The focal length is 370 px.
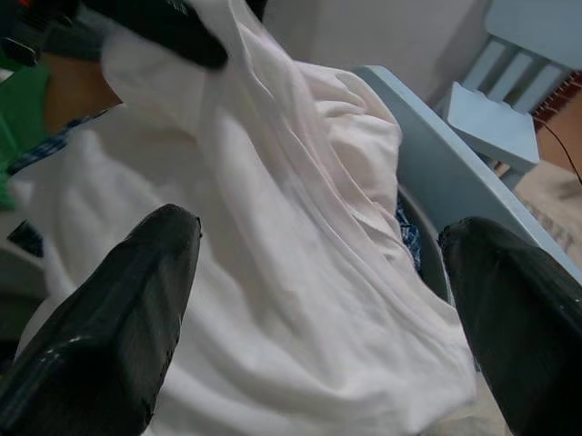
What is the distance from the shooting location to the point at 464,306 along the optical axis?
0.091 meters

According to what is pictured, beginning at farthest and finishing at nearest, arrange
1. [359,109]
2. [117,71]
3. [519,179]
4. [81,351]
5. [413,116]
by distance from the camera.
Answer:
[519,179] → [413,116] → [359,109] → [117,71] → [81,351]

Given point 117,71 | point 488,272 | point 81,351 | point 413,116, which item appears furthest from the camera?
point 413,116

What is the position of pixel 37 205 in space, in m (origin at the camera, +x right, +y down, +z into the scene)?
(-0.188, -0.008, 0.274)

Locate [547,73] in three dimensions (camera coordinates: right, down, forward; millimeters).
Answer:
(769, -428, 1094)

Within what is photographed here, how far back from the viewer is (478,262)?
84mm

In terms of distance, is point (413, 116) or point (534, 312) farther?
point (413, 116)

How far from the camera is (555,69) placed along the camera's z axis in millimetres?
1083

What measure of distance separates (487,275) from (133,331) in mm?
72

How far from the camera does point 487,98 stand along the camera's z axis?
1.171m

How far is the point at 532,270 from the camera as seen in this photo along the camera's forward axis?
0.070 meters

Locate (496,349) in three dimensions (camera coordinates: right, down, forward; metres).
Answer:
(0.044, 0.028, 0.077)

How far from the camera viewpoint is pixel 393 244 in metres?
0.283

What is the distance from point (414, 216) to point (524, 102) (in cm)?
105.0

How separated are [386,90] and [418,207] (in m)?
0.132

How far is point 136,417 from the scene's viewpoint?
0.070 metres

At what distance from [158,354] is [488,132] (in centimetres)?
118.4

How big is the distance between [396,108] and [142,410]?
15.07 inches

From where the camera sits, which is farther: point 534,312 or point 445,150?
point 445,150

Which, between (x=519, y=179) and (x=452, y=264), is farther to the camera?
(x=519, y=179)

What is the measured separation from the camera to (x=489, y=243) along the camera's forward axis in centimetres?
8.2

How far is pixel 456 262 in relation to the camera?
94 millimetres
